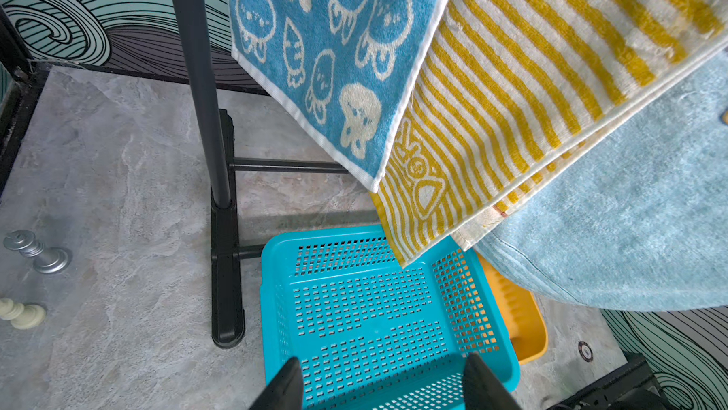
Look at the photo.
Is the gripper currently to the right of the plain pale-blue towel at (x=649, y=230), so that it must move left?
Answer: No.
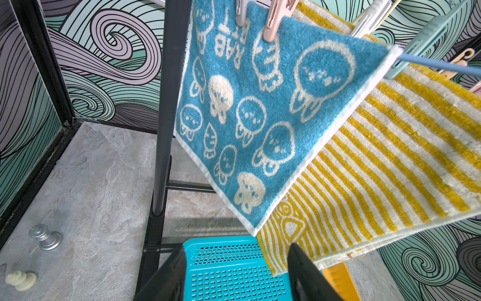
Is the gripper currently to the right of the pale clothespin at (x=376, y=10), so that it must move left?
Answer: No.
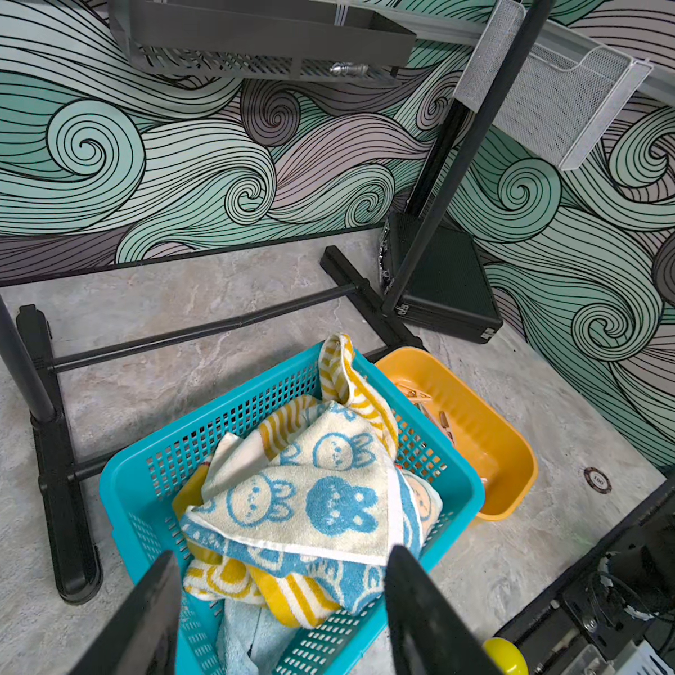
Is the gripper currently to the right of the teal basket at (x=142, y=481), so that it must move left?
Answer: Yes.
